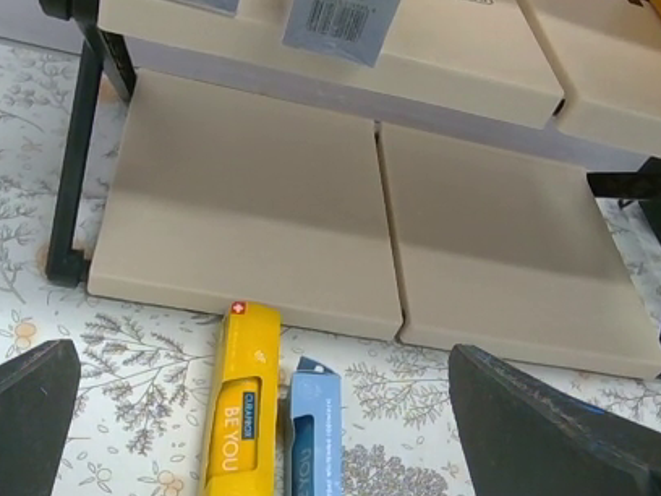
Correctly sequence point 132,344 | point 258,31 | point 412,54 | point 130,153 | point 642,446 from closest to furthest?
point 642,446, point 258,31, point 412,54, point 132,344, point 130,153

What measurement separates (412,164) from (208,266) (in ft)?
0.793

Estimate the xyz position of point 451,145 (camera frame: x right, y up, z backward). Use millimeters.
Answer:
(117, 100, -646)

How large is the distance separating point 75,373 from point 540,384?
0.102 m

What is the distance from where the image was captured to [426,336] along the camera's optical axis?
1.596 feet

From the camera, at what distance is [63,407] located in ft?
0.441

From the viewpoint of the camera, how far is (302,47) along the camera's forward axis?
0.279m

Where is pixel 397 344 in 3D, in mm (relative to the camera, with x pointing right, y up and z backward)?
(51, -75, -497)

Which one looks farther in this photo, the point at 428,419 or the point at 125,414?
the point at 428,419

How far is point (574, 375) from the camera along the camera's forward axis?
535 mm

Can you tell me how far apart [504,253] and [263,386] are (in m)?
0.270

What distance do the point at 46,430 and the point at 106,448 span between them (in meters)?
0.272

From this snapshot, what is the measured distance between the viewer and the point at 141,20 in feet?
0.922

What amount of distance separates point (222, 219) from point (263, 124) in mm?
129

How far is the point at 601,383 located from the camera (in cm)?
54.0

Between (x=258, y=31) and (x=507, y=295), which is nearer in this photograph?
(x=258, y=31)

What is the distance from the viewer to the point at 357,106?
63.7cm

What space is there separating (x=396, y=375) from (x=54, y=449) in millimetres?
369

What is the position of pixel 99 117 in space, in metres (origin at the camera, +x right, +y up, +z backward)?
(-0.204, 0.115, -0.549)

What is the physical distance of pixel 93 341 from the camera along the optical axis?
0.413 metres

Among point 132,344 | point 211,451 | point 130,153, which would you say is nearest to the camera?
point 211,451

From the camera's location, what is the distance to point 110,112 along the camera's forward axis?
0.557m

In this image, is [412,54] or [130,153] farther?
[130,153]
